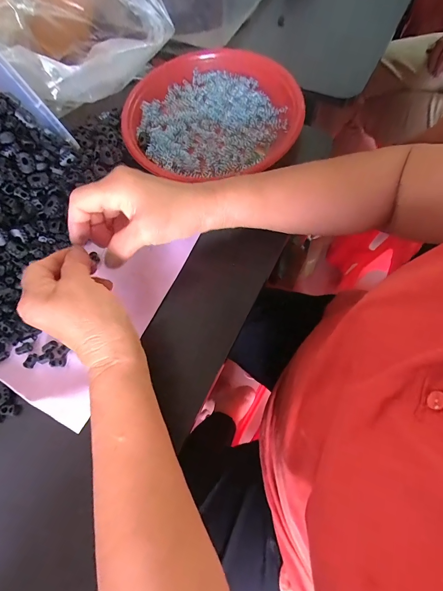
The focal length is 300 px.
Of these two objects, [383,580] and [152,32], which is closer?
[383,580]

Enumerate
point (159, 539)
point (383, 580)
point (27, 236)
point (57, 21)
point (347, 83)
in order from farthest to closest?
point (347, 83)
point (57, 21)
point (27, 236)
point (159, 539)
point (383, 580)

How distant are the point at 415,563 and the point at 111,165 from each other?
44.9cm

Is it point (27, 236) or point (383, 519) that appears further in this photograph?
point (27, 236)

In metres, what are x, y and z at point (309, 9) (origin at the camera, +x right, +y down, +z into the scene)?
(0.198, -0.641, 0.665)

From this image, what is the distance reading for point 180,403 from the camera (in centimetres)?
52.0

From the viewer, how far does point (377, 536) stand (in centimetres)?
17.2

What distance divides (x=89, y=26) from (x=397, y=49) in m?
0.617

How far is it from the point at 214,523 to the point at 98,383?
343mm

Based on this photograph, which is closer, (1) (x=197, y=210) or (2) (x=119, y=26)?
(1) (x=197, y=210)

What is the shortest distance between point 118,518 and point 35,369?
183 millimetres

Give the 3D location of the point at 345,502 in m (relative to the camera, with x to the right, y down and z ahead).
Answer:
(0.085, 0.141, 0.202)

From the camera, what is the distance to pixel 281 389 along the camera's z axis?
0.398 meters

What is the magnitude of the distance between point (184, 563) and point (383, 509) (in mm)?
129

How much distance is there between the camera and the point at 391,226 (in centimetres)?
33.5

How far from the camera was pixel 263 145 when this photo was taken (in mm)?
395

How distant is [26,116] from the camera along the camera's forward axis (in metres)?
0.343

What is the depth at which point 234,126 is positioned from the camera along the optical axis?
1.321ft

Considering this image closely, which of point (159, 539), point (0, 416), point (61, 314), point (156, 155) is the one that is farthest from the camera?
point (156, 155)

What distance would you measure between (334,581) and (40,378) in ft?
0.975

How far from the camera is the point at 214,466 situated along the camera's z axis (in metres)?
0.473

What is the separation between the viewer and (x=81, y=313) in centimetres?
22.9

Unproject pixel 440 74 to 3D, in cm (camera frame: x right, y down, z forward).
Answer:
(47.9, -48.3, 64.9)
